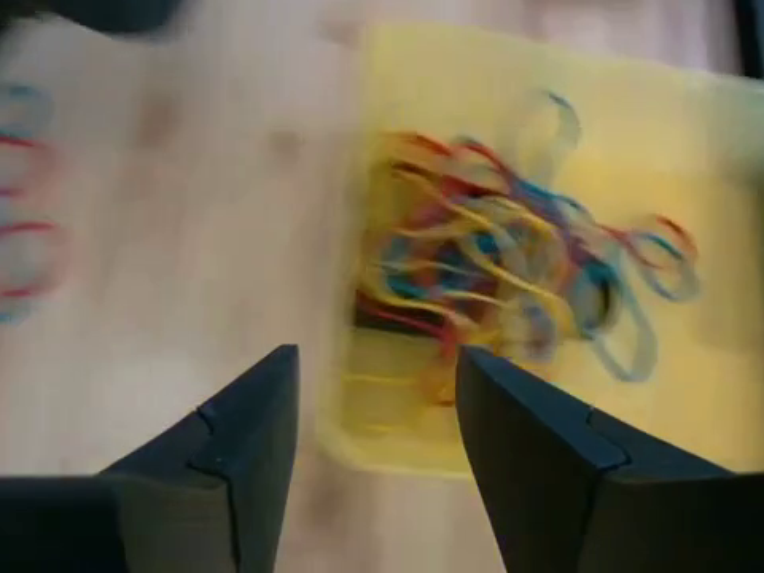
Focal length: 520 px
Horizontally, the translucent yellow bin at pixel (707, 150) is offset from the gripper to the right.
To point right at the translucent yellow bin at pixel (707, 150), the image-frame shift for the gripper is up.
